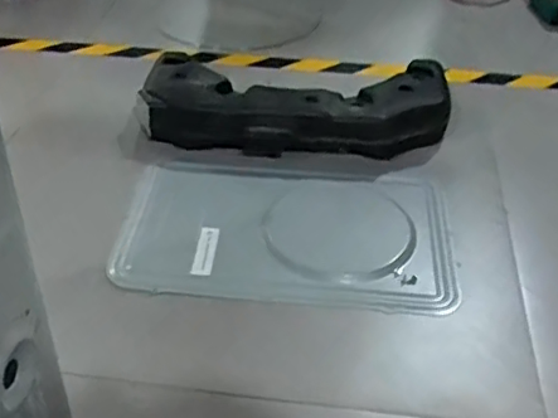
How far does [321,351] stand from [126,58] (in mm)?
796

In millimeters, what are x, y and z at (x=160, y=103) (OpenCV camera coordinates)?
(-186, -165, 1099)

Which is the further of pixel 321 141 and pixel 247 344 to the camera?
pixel 321 141

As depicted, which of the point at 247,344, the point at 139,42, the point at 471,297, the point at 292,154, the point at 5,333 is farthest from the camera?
the point at 139,42

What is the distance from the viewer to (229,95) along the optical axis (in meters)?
1.12

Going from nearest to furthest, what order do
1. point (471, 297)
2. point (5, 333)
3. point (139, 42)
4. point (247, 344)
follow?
1. point (5, 333)
2. point (247, 344)
3. point (471, 297)
4. point (139, 42)

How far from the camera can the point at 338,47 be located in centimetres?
150.8

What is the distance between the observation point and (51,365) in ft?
1.88

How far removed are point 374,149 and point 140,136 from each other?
385mm

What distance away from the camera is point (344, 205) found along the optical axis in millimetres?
1044

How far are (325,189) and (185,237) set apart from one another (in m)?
0.22

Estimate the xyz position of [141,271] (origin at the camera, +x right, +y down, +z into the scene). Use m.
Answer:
(-0.179, 0.081, 0.914)

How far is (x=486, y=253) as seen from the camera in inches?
37.31

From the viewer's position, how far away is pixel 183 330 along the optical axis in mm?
812

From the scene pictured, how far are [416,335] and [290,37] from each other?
931mm

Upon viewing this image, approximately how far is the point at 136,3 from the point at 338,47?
44.2 cm

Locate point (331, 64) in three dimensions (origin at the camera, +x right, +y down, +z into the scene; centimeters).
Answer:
(10.0, -27.3, 133.7)

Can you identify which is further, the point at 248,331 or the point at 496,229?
the point at 496,229

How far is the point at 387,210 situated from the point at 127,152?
41.7cm

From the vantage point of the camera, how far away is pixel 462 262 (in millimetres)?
947

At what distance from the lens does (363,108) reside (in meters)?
1.11

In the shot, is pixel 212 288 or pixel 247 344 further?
pixel 212 288

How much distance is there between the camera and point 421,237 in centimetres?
96.4
